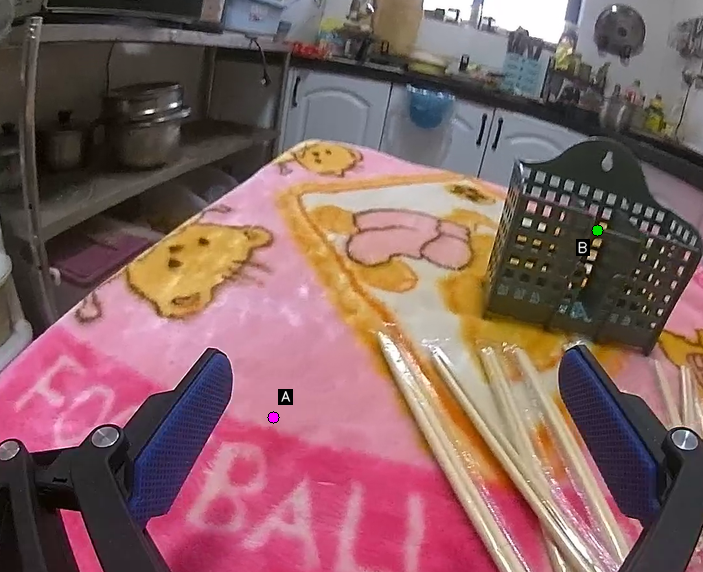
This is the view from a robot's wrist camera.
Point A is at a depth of 20 centimetres.
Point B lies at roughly 26 centimetres from the camera.
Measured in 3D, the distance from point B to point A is 26 centimetres.
